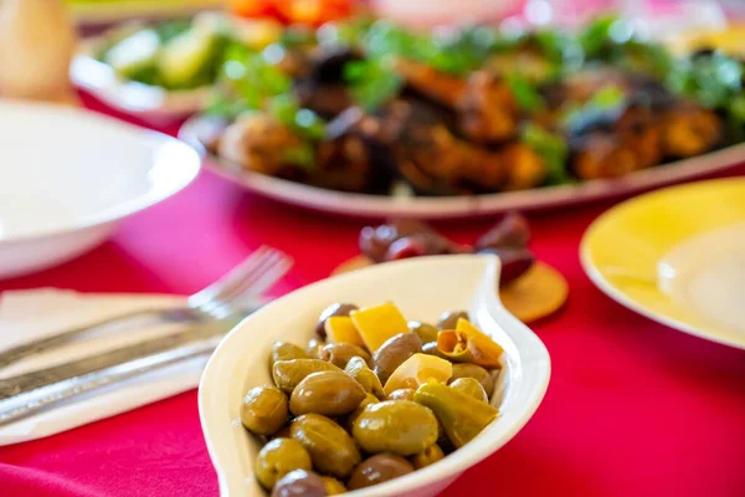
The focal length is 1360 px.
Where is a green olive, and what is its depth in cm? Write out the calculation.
Location: (395, 428)
Endpoints: (352, 430), (436, 426)
Apparent span = sqrt((436 - 352)^2 + (430 - 426)^2) = 84 px
Actual span ≈ 2.4 cm
Distance = focal length * actual span / apparent span = 1360 * 2.4 / 84 = 38.9 cm
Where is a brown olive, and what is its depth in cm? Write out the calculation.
Location: (327, 394)
Endpoints: (289, 399), (364, 390)
Apparent span = sqrt((364 - 289)^2 + (399 - 390)^2) = 76 px
Actual span ≈ 2.2 cm
Distance = focal length * actual span / apparent span = 1360 * 2.2 / 76 = 39.4 cm
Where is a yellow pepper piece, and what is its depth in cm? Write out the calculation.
Location: (419, 373)
Endpoints: (385, 383), (451, 364)
Apparent span = sqrt((451 - 385)^2 + (383 - 364)^2) = 69 px
Actual span ≈ 2.1 cm
Distance = focal length * actual span / apparent span = 1360 * 2.1 / 69 = 41.4 cm
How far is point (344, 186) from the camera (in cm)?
60.4
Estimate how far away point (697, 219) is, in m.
0.566
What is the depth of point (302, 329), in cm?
44.9
